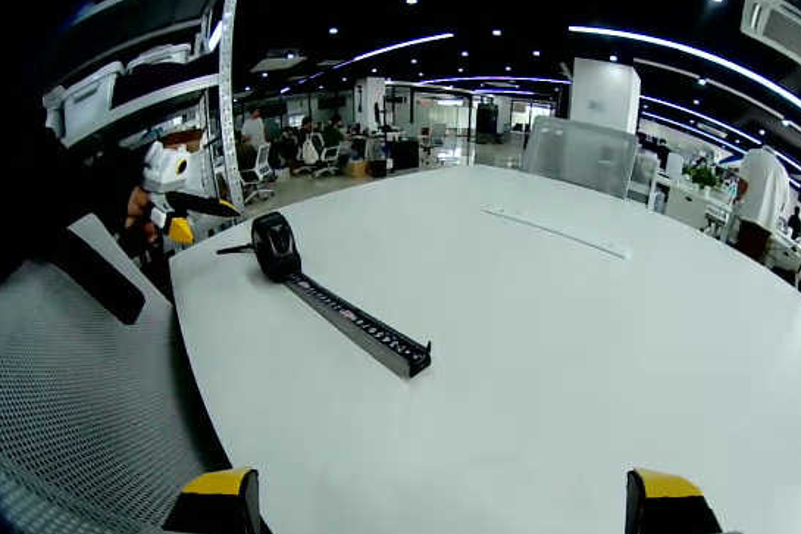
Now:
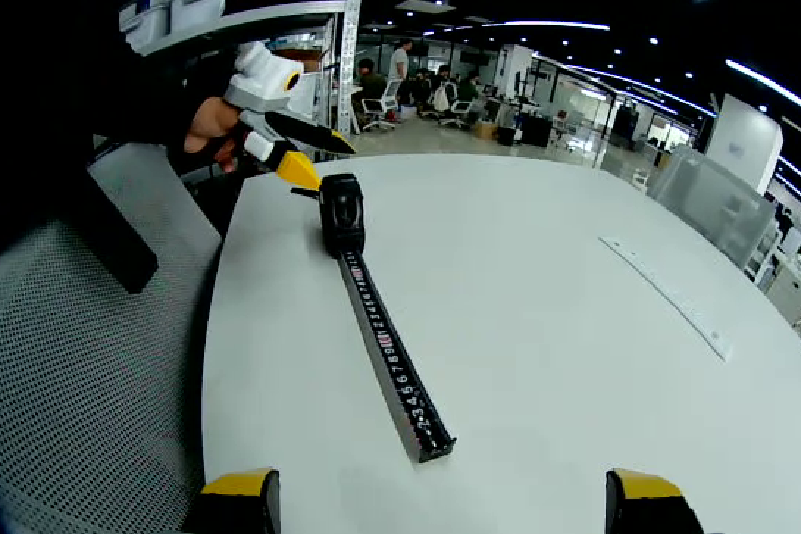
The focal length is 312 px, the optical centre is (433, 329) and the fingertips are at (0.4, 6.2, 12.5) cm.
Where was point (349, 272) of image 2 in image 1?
[297, 287]
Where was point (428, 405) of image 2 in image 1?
[399, 336]
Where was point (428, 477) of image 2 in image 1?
[420, 385]
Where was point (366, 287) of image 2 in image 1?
[316, 289]
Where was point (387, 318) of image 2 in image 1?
[341, 301]
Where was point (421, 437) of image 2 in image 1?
[405, 356]
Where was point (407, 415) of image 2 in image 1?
[388, 349]
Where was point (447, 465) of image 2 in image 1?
[431, 374]
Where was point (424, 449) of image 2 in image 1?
[411, 363]
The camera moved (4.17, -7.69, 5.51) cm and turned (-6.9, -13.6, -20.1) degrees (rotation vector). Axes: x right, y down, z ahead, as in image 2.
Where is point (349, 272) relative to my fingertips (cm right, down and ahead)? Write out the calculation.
Same point in image 1: (297, 287)
Lens distortion: too large to triangulate
Estimated depth ≈ 31.0 cm
Right of the camera ≈ -8.8 cm
Down from the camera ≈ -5.8 cm
Offset = (right, down, depth) − fingertips = (-8.8, -5.8, 31.0) − (0.4, 6.2, 12.5) = (-9.2, -12.0, 18.5) cm
Would closing now pinch that exact spot? no
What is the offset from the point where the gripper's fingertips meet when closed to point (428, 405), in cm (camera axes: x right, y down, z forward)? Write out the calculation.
Same point in image 1: (399, 336)
Lens distortion: small
Without the rotation = (399, 336) rotated by (6.9, 13.6, 20.1) degrees = (478, 300)
Shift in y = 300 − 405 = -105 px
Pixels from centre = 300 − 329 = -29 px
Depth = (focal length × move down − pixels from centre × move ahead) ÷ shift = (312 × (-7.69) − (-29) × 5.51) ÷ (-105) = (-2399.28 − (-159.79)) ÷ (-105) = -2239.49 ÷ (-105) = 21.3 cm
Right of the camera = (x − centre x) × depth ÷ focal length = (428 − 433) × 21.3 ÷ 312 = -0.3 cm
Down from the camera = (y − centre y) × depth ÷ focal length = (405 − 329) × 21.3 ÷ 312 = 5.2 cm
Offset = (right, down, depth) − fingertips = (-0.3, 5.2, 21.3) − (0.4, 6.2, 12.5) = (-0.7, -1.0, 8.8) cm
Would closing now pinch that exact spot? no
